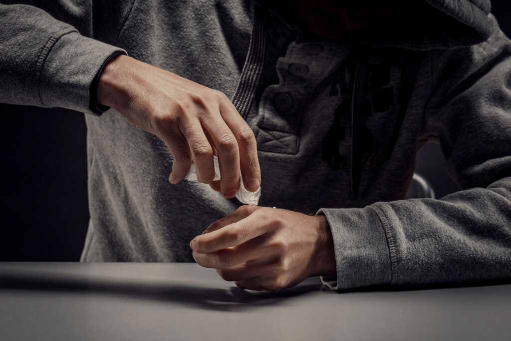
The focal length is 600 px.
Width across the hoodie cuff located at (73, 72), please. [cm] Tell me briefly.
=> Best guess: 9.1 centimetres.
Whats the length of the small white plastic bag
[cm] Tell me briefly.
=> It measures roughly 9.1 centimetres.
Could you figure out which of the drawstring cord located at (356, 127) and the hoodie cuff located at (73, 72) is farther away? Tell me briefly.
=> The drawstring cord, I'd say.
